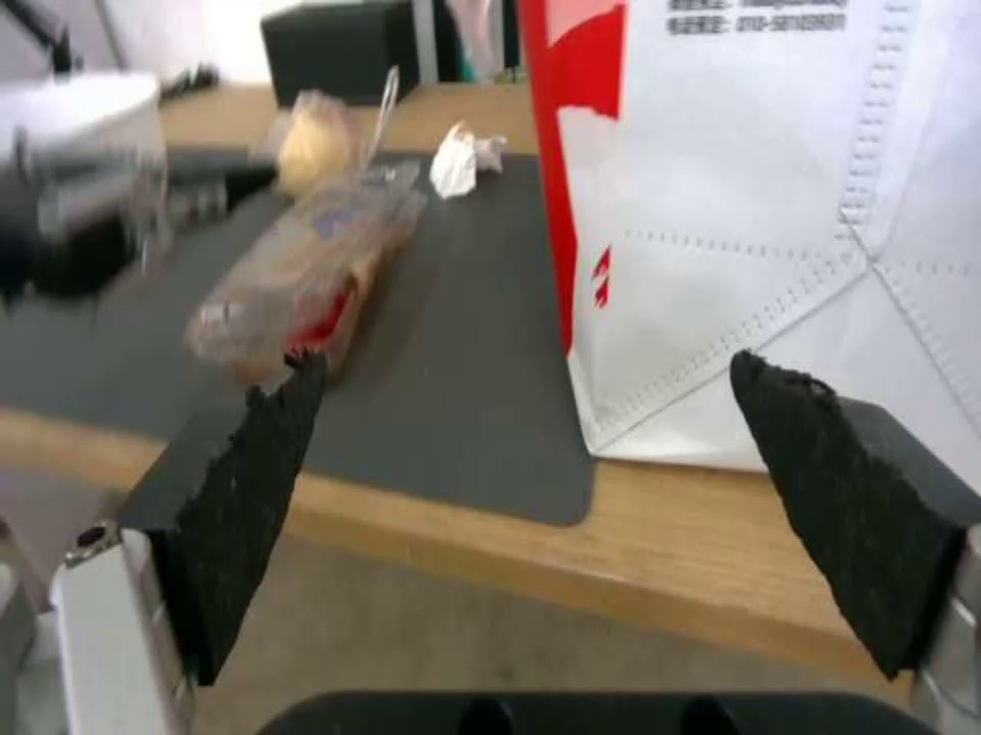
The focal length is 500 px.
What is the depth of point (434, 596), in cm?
107.8
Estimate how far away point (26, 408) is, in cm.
33.2
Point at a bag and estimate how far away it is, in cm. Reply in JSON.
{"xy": [761, 164], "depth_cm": 19.5}
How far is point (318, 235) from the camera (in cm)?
38.3
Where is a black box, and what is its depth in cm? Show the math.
Pixel: (335, 49)
Edges: (268, 59), (416, 50)
Span in pixels = sqrt((416 - 268)**2 + (59 - 50)**2) = 148 px
True span ~ 22.9 cm
Distance from the camera = focal length * true span / span in pixels = 500 * 22.9 / 148 = 77.4 cm
